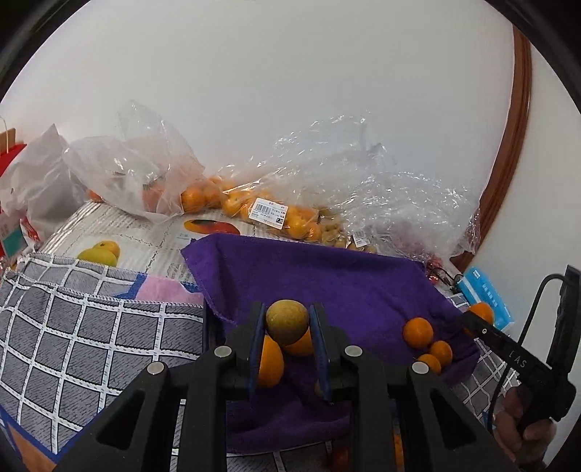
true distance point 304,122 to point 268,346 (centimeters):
36.8
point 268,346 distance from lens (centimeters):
15.2
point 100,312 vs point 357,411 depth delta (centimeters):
9.6
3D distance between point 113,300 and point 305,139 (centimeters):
33.3
